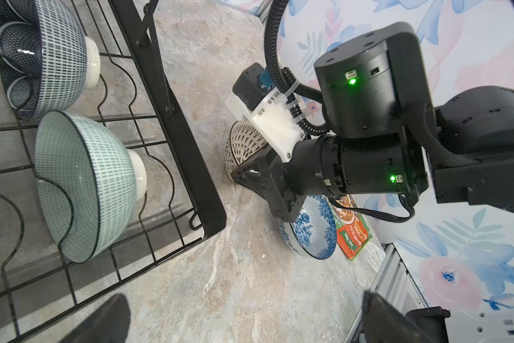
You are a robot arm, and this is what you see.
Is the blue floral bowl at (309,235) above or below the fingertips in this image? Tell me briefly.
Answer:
The blue floral bowl at (309,235) appears above the fingertips in the image.
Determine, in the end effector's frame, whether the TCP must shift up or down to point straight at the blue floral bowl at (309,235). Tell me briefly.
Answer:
You'd move down.
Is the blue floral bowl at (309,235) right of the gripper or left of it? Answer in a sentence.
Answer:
Relative to the gripper, the blue floral bowl at (309,235) is on the right.
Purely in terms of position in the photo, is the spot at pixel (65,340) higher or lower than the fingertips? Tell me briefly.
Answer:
The spot at pixel (65,340) is lower in the photo.
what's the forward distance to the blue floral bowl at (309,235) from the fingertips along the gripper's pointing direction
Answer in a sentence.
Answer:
The fingertips would draw even with the blue floral bowl at (309,235) after a forward move of 26.3 cm.
